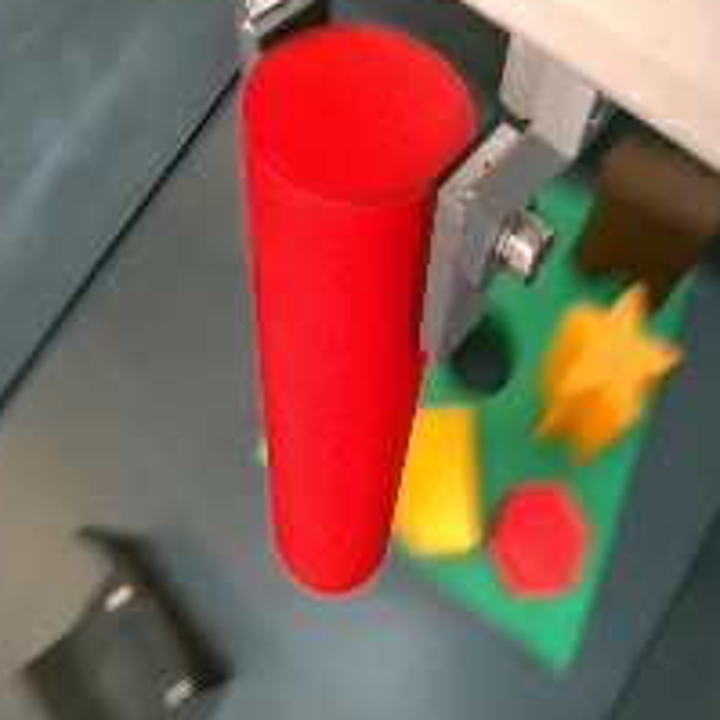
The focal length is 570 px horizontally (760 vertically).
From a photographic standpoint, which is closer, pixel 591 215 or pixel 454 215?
pixel 454 215

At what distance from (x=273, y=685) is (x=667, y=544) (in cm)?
29.5

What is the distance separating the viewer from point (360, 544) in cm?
19.7

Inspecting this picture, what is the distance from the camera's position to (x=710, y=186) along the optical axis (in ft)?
0.986

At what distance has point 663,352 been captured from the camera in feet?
0.939

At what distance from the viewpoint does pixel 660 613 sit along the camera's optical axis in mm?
396

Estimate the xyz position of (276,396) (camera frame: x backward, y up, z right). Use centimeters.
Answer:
(-15.4, -0.7, -2.3)

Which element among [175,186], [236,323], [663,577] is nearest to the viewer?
[663,577]

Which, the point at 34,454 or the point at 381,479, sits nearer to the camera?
the point at 381,479

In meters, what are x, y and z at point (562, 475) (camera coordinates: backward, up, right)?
(-0.376, -0.057, 0.133)

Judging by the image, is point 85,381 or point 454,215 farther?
point 85,381

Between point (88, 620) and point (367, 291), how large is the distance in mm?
426

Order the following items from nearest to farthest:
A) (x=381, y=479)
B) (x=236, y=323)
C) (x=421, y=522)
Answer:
(x=381, y=479) → (x=421, y=522) → (x=236, y=323)

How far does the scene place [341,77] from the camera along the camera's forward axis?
0.415 feet

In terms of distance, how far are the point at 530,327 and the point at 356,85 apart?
0.993ft

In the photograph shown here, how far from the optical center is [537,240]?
0.344 ft

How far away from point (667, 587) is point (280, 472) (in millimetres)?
338

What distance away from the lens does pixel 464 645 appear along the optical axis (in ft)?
1.342

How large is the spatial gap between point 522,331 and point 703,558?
17.0 cm

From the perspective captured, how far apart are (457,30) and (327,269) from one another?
426 mm

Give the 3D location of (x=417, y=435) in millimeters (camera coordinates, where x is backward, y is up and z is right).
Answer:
(-345, -35, 35)

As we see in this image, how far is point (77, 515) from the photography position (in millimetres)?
472

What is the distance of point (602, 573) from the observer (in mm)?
407
